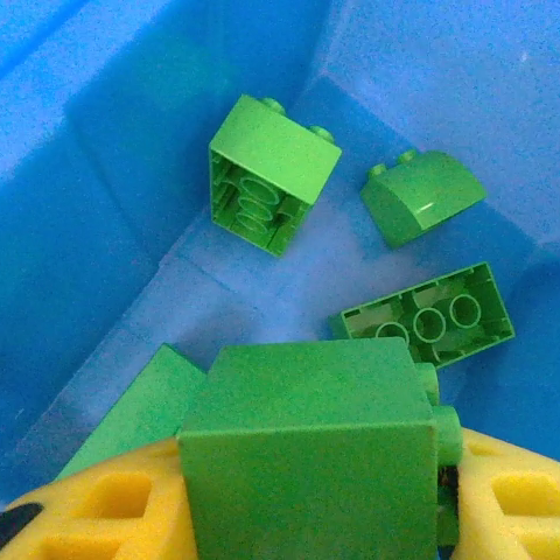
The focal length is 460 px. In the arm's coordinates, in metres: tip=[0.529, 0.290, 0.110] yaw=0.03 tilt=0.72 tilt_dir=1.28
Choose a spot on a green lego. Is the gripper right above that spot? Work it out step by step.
Green lego: at (272, 163)
Going straight down, the gripper lands at: (325, 454)
Gap right in the image ~ -0.009 m
Gap up in the image ~ 0.070 m
Image right, in the arm's axes = (cos(yaw), sin(yaw)) = (cos(0.03), sin(0.03)) = (1.000, 0.030)
Image up, in the arm's axes = (-sin(yaw), cos(yaw)) = (-0.030, 1.000)
Move = gap right * image right + gap up * image up = -0.009 * (1.000, 0.030) + 0.070 * (-0.030, 1.000) = (-0.011, 0.070) m
Target = tip + move = (0.529, 0.290) + (-0.011, 0.070) = (0.518, 0.360) m
Length of the move = sqrt((-0.011)**2 + 0.070**2) = 0.071 m
Lined up (within 0.02 m)? 0.071 >= 0.02, so no
